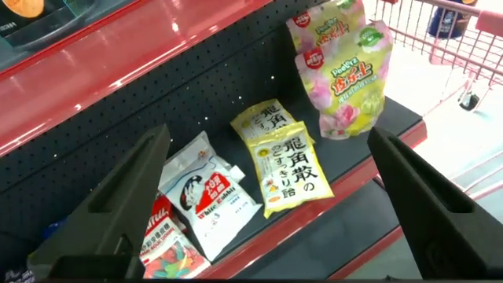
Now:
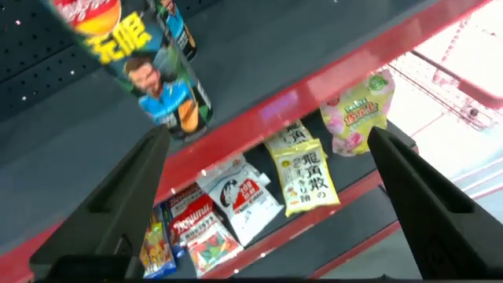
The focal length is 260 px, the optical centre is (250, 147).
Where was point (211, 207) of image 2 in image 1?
[168, 211]
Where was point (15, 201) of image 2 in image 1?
out of view
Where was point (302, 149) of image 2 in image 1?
[284, 135]
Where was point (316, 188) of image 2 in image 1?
[302, 179]
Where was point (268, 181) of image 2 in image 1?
[242, 175]
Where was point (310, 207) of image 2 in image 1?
[296, 202]
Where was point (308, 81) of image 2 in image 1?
out of view
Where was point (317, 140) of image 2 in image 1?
[301, 123]
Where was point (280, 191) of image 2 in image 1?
[258, 187]
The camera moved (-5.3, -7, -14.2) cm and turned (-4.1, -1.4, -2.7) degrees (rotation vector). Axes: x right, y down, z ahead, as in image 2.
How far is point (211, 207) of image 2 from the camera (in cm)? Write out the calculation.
In image 1: (168, 211)
Lens distortion: small
Without the rotation = (168, 211) rotated by (4.1, 1.4, 2.7) degrees = (174, 188)
Disparity in x = 174 - 211 = -37 px
Pixels from centre = 174 - 250 = -76 px
Depth = (focal length × move right - pixels from centre × move ahead) / disparity = (260 × (-5.3) - (-76) × (-14.2)) / (-37) = (-1378 - 1079.2) / (-37) = -2457.2 / (-37) = 66.4 cm
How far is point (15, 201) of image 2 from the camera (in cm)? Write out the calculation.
In image 1: out of view, so can't triangulate
Depth ≈ 32.9 cm
